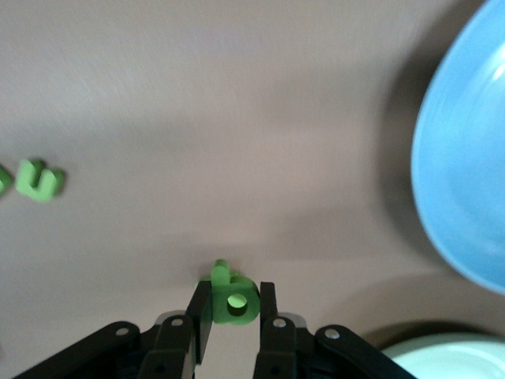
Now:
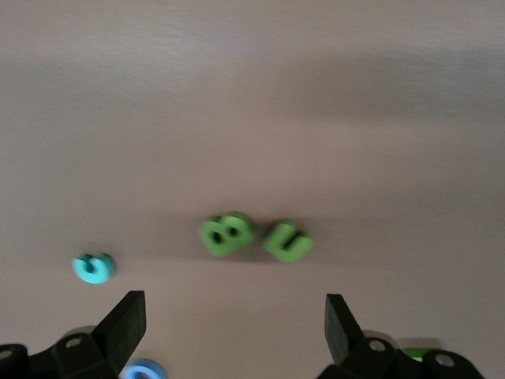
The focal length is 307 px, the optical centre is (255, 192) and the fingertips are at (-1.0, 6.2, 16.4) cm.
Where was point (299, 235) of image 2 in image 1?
[44, 171]
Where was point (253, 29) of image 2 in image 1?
out of view
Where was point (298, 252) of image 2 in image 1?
[47, 187]
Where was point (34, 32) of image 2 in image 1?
out of view
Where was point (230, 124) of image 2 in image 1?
out of view
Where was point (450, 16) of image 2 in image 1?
out of view
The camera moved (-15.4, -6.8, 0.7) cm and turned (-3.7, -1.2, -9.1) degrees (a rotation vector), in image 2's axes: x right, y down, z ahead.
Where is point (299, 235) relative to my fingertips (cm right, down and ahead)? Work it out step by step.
Same point in image 1: (44, 171)
Lens distortion: small
Without the rotation = (44, 171) rotated by (3.7, 1.2, 9.1) degrees = (59, 119)
Disparity in x = 59 - 299 = -240 px
Pixels from centre = 59 - 255 = -196 px
Depth = (focal length × move right - pixels from centre × move ahead) / disparity = (307 × (-15.4) - (-196) × 0.7) / (-240) = (-4727.8 - (-137.2)) / (-240) = -4590.6 / (-240) = 19.1 cm
Right of the camera = (x - centre x) × depth / focal length = (299 - 255) × 19.1 / 307 = 2.7 cm
Down from the camera = (y - centre y) × depth / focal length = (235 - 192) × 19.1 / 307 = 2.7 cm
From the fingertips = (right, down, depth) - fingertips = (2.7, 2.7, 19.1) - (-1.0, 6.2, 16.4) = (3.7, -3.5, 2.7) cm
Between the fingers? no
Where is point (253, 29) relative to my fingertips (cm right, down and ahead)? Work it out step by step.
Same point in image 1: out of view, so can't triangulate
Estimated depth ≈ 16.2 cm
Right of the camera = (x - centre x) × depth / focal length = (253 - 255) × 16.2 / 307 = -0.1 cm
Down from the camera = (y - centre y) × depth / focal length = (29 - 192) × 16.2 / 307 = -8.6 cm
From the fingertips = (right, down, depth) - fingertips = (-0.1, -8.6, 16.2) - (-1.0, 6.2, 16.4) = (0.9, -14.8, -0.2) cm
Between the fingers? no
